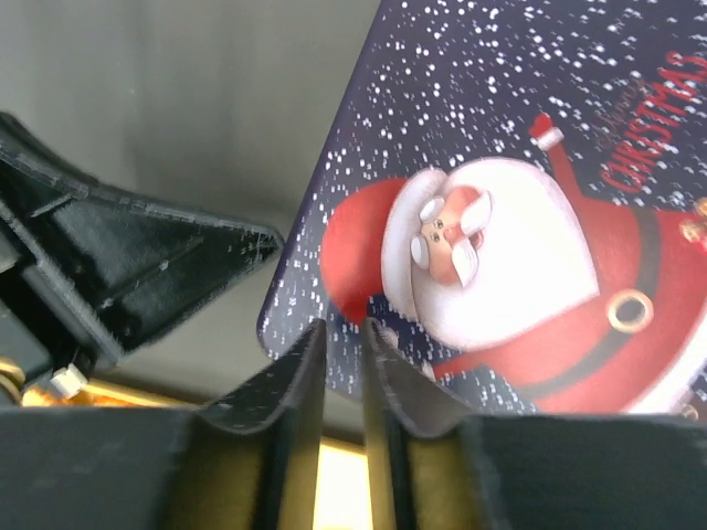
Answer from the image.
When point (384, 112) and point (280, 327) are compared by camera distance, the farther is point (280, 327).
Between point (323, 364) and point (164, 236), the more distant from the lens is point (164, 236).
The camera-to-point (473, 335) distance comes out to 0.140 m.
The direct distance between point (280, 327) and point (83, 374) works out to 0.072 m.
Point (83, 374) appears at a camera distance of 0.150 m.
